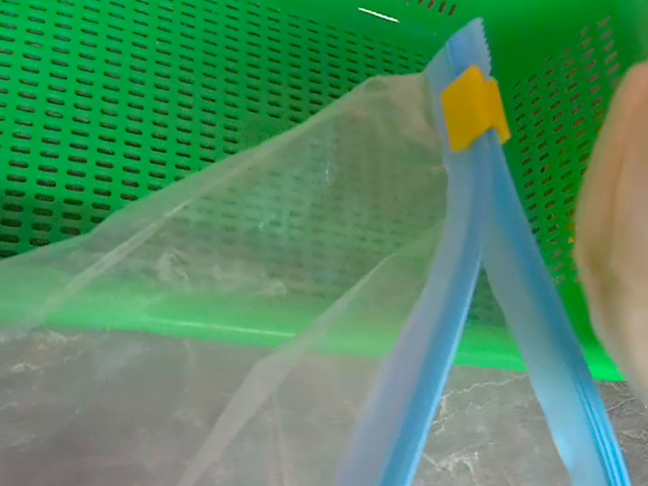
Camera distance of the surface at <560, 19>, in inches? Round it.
Depth: 15 inches.
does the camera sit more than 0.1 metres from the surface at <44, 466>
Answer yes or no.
yes
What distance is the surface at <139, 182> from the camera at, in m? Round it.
It's 0.30 metres away.
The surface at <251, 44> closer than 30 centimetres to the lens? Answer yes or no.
no
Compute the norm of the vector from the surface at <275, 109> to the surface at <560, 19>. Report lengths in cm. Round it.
About 17 centimetres apart.
